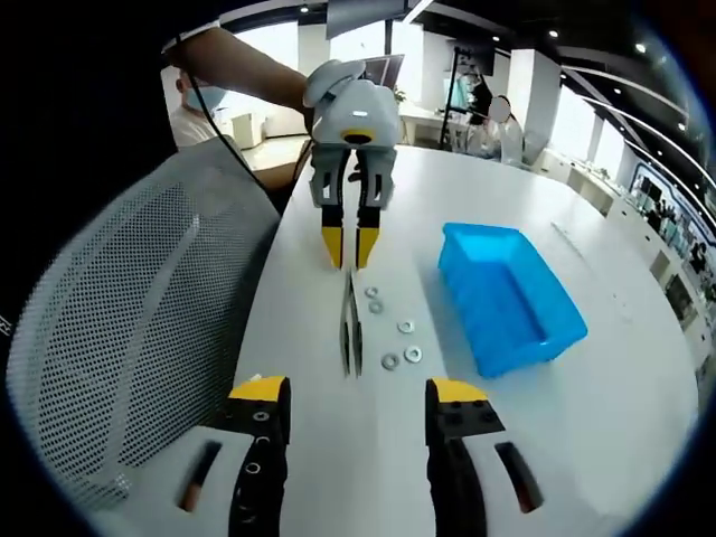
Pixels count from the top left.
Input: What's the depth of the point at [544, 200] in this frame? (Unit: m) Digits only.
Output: 0.512
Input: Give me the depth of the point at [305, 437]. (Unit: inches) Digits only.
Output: 5.3
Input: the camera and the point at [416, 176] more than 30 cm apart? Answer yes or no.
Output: yes
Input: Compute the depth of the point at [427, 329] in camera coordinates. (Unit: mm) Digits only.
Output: 210
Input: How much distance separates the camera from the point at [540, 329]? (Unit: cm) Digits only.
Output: 20.2
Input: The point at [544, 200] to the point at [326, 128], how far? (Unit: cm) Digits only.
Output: 66.6
